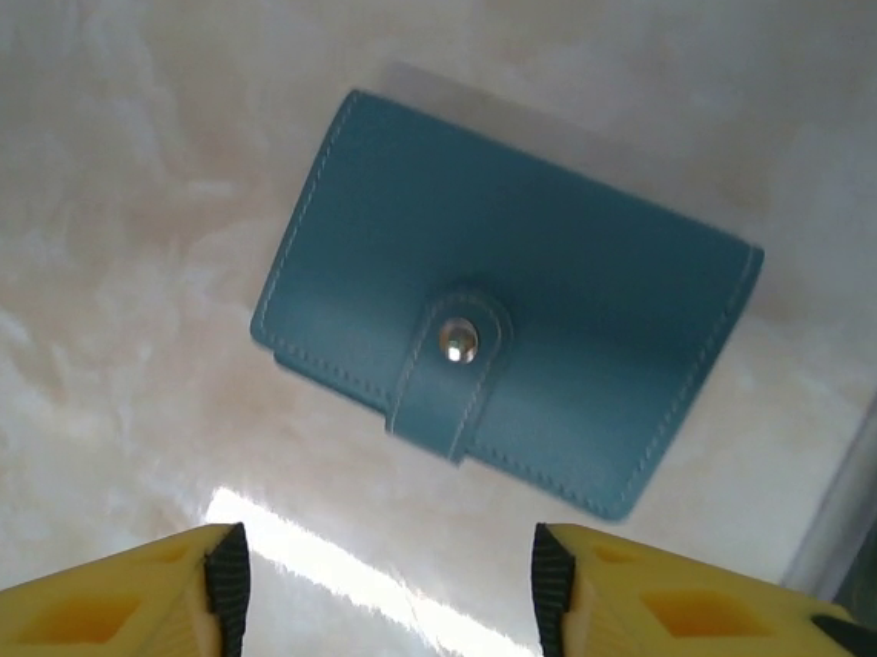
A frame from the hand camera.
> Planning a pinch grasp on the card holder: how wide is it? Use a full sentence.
A gripper closing on the card holder needs an opening of about 4.1 inches.
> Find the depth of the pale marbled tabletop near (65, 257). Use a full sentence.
The depth of the pale marbled tabletop is 7.7 inches.
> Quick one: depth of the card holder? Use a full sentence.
The image puts the card holder at a depth of 5.5 inches.
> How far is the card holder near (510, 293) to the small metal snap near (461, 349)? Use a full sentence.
The straight-line distance between the card holder and the small metal snap is 0.7 inches.
